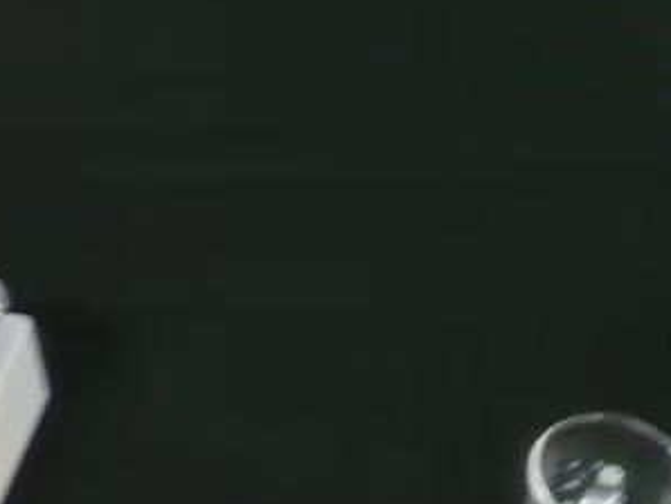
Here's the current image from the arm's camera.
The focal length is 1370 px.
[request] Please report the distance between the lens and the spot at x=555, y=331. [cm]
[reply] 62.3 centimetres
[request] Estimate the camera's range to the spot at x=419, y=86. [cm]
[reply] 75.0 centimetres
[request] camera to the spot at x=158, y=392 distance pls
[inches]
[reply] 23.2 inches
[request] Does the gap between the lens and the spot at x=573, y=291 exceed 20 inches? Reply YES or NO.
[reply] YES
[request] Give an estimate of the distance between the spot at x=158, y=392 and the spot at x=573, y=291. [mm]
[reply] 197 millimetres
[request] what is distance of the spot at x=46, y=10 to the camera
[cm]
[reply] 79.3 centimetres
